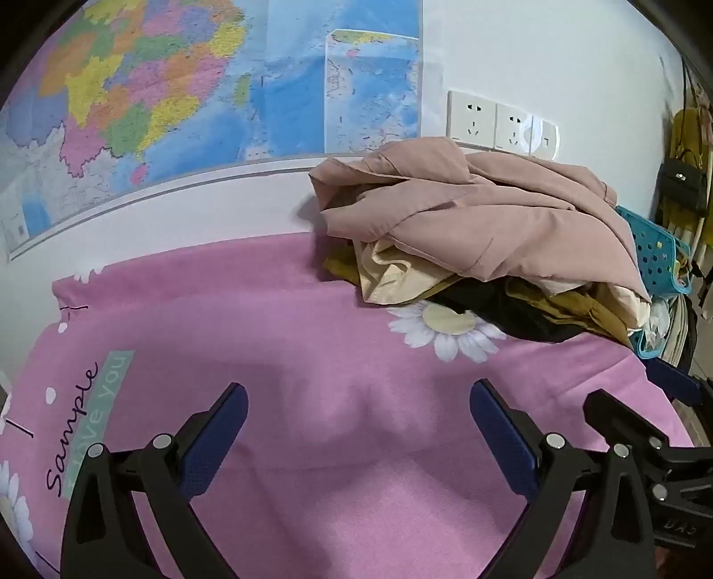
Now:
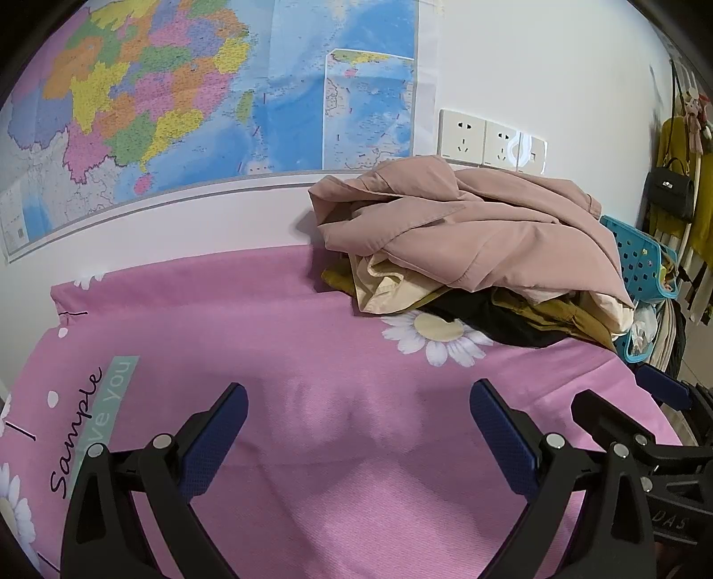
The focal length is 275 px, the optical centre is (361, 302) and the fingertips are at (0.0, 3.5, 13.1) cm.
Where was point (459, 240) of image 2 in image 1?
[471, 226]
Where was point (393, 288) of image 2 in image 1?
[399, 277]
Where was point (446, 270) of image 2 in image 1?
[457, 257]
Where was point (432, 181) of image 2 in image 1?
[441, 162]
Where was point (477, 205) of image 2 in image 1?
[489, 189]
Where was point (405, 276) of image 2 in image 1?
[413, 264]
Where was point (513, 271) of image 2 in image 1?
[528, 259]
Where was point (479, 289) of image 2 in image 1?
[492, 279]
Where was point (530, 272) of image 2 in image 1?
[546, 261]
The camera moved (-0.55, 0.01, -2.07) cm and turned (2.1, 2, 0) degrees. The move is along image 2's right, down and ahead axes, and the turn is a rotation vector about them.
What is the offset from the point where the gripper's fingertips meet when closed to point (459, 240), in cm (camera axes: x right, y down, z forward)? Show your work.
In image 1: (471, 226)
Lens distortion: small
With the camera's turn undone = (471, 226) rotated by (-2.1, -2, 0) degrees = (459, 238)
Disparity in y = 238 - 240 = -2 px, too small to triangulate
Estimated depth ≈ 25.5 cm
Right of the camera ≈ 9.7 cm
Down from the camera ≈ -6.1 cm
From the fingertips = (right, down, depth) - fingertips = (9.7, -6.1, 25.5) - (0.0, 3.5, 13.1) = (9.7, -9.6, 12.4) cm
If I closed now, would that point be between the fingertips? no
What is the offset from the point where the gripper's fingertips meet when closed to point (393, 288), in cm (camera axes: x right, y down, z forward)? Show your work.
In image 1: (399, 277)
Lens distortion: small
With the camera's turn undone = (399, 277) rotated by (-2.1, -2, 0) degrees = (389, 287)
Disparity in x = 389 - 393 = -4 px, too small to triangulate
Estimated depth ≈ 28.9 cm
Right of the camera = (x - centre x) × depth / focal length = (393 - 361) × 28.9 / 275 = 3.4 cm
Down from the camera = (y - centre y) × depth / focal length = (288 - 302) × 28.9 / 275 = -1.5 cm
From the fingertips = (right, down, depth) - fingertips = (3.4, -1.5, 28.9) - (0.0, 3.5, 13.1) = (3.4, -5.0, 15.8) cm
If I closed now, would that point be between the fingertips? no
